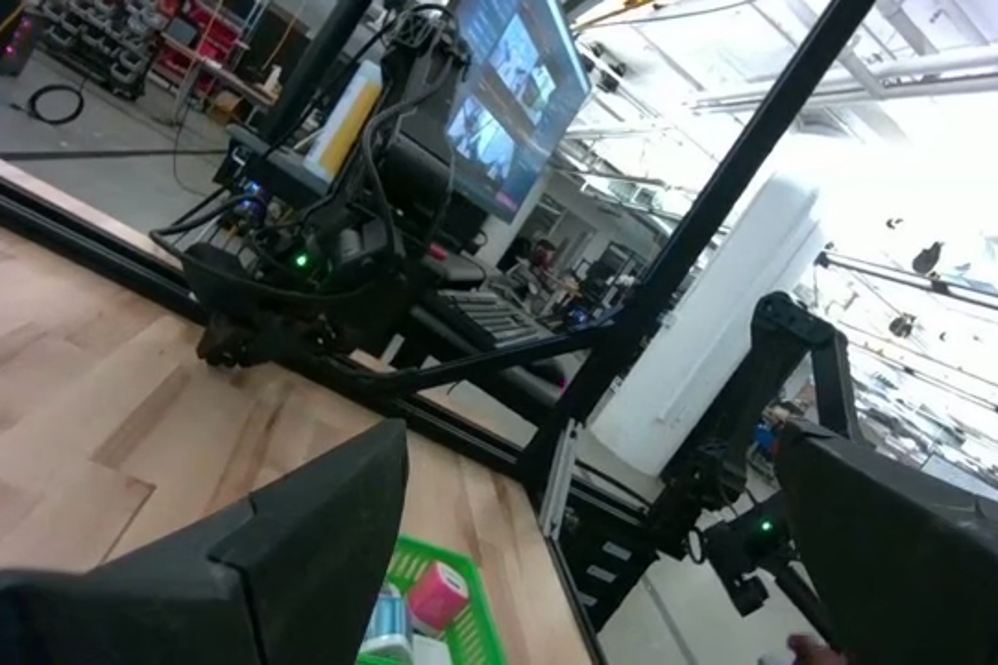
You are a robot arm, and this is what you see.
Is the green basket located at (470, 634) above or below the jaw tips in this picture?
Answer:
Below.
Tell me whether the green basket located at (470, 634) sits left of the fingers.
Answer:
Yep.
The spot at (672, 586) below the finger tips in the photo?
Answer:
Yep.
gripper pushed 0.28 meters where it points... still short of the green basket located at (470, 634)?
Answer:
Nope.
